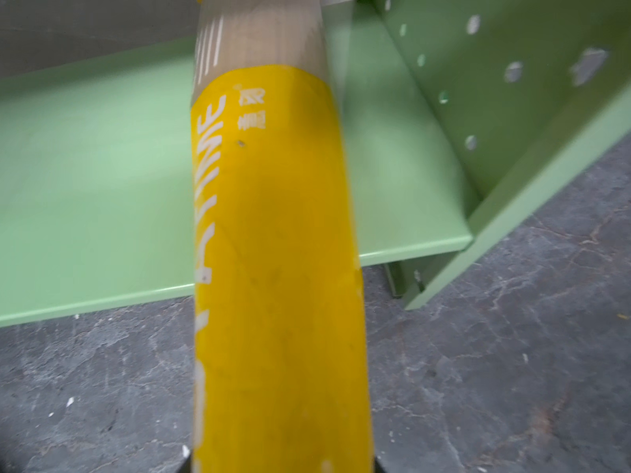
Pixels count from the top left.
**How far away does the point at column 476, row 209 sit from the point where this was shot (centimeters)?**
11cm.

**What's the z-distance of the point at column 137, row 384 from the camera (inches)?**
8in.

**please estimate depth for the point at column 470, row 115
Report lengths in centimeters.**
12cm.

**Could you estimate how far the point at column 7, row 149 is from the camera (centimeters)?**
15cm.

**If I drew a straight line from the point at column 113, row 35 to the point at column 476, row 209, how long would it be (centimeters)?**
37cm.

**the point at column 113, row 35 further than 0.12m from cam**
Yes.

